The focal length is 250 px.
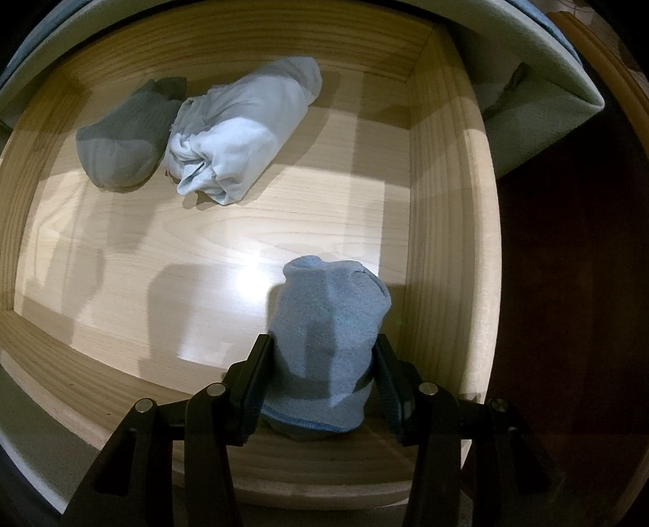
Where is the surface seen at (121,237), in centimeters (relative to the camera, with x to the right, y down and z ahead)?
(-13.8, -1.9, 13.1)

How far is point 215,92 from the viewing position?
0.124m

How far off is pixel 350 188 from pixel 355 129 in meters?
0.049

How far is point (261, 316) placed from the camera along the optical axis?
13.3 centimetres

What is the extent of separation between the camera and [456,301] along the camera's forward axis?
9.2 cm

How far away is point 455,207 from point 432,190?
0.028m

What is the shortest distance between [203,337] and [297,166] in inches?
4.60

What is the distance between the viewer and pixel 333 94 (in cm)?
16.3

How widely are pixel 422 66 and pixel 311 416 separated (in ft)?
0.734

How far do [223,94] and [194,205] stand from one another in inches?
2.80

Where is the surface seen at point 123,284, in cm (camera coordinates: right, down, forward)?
(-13.1, 1.2, 12.7)

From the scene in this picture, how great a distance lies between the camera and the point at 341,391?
8.1cm

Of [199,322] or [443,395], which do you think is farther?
[199,322]

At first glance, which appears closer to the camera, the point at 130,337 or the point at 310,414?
the point at 310,414

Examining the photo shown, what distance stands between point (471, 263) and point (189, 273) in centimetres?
14.3

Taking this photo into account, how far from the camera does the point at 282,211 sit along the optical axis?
143 mm

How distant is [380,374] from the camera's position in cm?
8.4

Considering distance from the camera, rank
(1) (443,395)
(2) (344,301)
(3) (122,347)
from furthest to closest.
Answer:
(3) (122,347), (2) (344,301), (1) (443,395)

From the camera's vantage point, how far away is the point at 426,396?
0.064m

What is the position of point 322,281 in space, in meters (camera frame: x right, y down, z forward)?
(-0.001, 0.006, 0.090)

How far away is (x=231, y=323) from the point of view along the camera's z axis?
13.0 cm

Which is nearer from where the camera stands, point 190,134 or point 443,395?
point 443,395

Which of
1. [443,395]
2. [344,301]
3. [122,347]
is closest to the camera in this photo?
[443,395]
